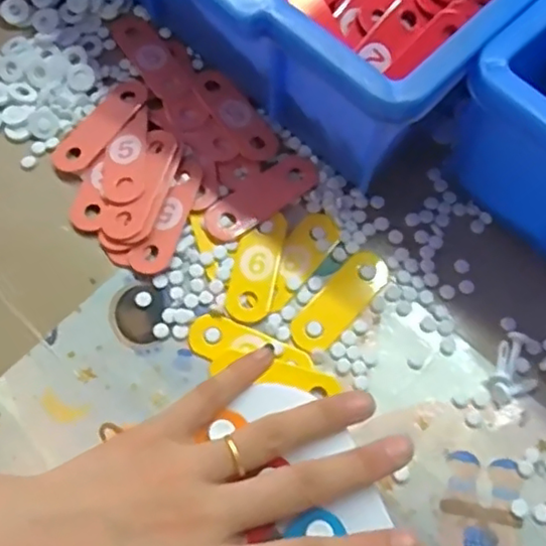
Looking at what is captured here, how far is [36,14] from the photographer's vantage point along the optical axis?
1.272 feet

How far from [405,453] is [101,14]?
0.31 m

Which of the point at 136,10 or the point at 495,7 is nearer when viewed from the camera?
the point at 495,7

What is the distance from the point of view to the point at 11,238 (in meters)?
0.34

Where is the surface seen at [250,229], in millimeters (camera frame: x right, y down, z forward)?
(-12, -23, 340)

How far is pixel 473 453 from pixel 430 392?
0.03 metres

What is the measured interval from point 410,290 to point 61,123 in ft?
0.70

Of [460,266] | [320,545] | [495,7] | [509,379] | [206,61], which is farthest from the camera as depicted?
[206,61]

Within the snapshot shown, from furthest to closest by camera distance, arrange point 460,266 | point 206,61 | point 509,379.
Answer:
1. point 206,61
2. point 460,266
3. point 509,379

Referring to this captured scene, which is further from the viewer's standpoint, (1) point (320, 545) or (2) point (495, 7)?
(2) point (495, 7)

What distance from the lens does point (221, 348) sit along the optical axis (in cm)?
31.6

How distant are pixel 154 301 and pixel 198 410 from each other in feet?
0.27

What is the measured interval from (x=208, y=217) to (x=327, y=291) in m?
0.07

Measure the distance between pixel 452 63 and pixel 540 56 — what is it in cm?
5.9

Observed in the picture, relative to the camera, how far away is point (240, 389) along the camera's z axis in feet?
0.91

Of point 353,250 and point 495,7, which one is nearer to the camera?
point 495,7

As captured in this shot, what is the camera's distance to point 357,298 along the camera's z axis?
0.33m

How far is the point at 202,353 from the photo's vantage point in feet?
1.04

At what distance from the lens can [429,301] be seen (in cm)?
32.9

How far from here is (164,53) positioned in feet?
1.26

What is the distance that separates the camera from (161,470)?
0.24 metres

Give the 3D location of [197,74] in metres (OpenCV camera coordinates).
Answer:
(-0.043, -0.115, 0.377)

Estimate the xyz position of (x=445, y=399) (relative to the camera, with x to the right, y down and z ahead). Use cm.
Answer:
(8.4, 6.2, 31.0)
